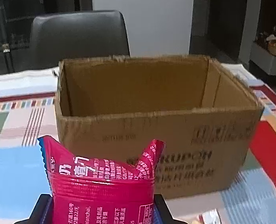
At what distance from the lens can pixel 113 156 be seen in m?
0.249

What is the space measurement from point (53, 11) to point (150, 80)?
3.978 feet

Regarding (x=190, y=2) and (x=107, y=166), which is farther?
(x=190, y=2)

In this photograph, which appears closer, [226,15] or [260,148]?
[260,148]

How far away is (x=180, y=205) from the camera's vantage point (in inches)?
12.45

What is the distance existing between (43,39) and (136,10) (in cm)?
65.7

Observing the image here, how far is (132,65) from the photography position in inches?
13.84

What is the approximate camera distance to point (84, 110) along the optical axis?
0.374 metres

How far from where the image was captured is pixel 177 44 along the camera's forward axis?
1490 mm

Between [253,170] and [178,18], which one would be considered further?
[178,18]

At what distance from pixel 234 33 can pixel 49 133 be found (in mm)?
2941

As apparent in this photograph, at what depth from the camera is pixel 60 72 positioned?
0.299 m

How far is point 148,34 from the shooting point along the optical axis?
1.417 m

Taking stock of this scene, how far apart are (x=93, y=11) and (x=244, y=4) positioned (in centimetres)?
229.2

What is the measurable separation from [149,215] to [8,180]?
0.314m

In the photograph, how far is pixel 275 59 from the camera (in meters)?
2.034

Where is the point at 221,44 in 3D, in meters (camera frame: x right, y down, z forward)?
(1.181, -0.939, 3.179)

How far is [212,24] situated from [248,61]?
1.074 meters

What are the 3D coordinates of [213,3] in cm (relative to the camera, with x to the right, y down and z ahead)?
(113.4, -157.5, 319.5)

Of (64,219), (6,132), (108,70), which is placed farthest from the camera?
(6,132)

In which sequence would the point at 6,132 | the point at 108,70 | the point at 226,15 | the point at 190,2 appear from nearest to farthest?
the point at 108,70 < the point at 6,132 < the point at 190,2 < the point at 226,15

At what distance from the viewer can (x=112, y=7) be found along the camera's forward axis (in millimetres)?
1291

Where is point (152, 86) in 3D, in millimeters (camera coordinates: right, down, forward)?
(23, -40, 378)
